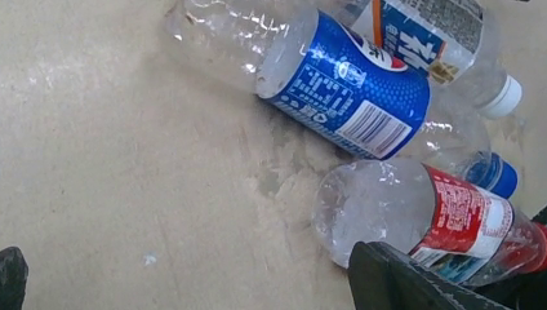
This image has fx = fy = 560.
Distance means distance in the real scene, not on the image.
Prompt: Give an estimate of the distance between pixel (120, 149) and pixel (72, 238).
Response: The distance is about 5.0 centimetres.

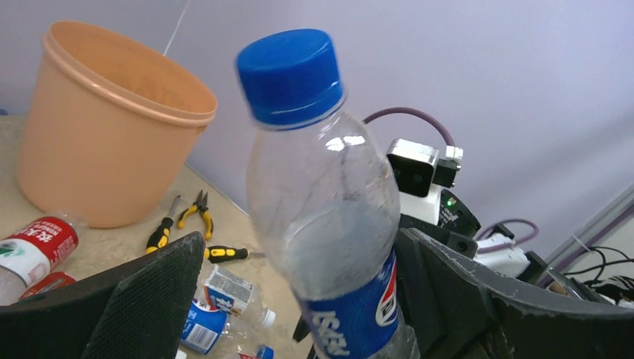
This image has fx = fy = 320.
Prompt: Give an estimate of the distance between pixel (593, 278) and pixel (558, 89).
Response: The distance is about 39.0 centimetres.

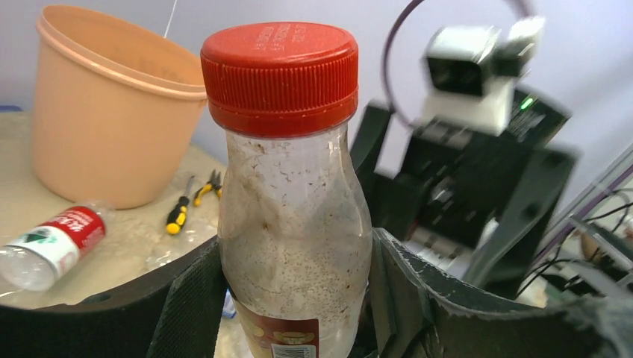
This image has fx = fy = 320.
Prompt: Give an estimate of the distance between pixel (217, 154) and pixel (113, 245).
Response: The distance is about 43.2 centimetres.

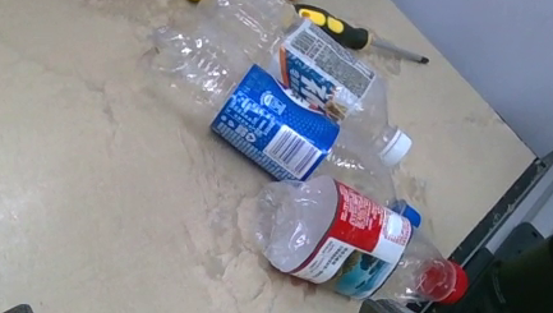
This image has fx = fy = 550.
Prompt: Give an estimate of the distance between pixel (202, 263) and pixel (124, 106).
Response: The distance is about 12.7 centimetres.

